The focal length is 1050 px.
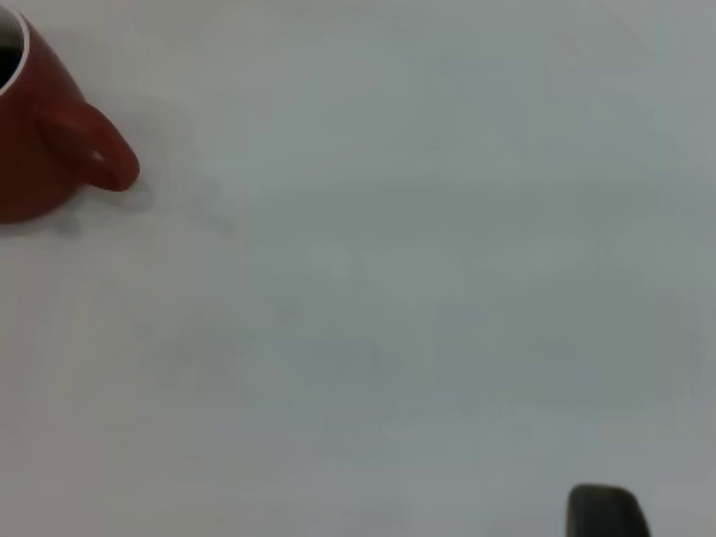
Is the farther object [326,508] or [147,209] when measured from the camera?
[147,209]

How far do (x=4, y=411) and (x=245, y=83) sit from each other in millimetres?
225

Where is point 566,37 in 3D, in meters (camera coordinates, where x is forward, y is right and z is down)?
(0.617, 0.124, -0.137)

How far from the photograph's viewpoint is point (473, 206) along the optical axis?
0.565 m

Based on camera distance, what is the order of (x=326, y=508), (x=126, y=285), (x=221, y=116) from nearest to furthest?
(x=326, y=508), (x=126, y=285), (x=221, y=116)

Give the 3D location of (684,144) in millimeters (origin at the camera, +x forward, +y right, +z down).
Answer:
(574, 181, -69)

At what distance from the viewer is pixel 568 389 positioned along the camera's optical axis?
50.9 centimetres

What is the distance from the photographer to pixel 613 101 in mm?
592

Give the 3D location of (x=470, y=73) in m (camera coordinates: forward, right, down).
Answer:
(0.609, 0.065, -0.114)

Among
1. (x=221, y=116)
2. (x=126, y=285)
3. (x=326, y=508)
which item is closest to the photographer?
(x=326, y=508)

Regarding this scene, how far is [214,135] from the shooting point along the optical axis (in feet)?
1.968

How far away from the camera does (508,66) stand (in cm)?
60.9

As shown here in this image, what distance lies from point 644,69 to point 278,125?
21.3 cm

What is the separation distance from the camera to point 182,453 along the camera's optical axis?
509 millimetres

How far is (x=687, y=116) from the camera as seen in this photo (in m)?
0.583

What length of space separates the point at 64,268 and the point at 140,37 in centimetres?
15.9

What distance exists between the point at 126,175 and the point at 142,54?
105 millimetres

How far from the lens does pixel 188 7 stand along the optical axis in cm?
64.9

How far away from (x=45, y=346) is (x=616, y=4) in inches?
14.95

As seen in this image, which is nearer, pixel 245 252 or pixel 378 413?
pixel 378 413

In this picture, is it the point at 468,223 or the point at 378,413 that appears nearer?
the point at 378,413

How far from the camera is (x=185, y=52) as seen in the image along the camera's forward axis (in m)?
0.632

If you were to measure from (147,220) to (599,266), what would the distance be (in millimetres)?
243
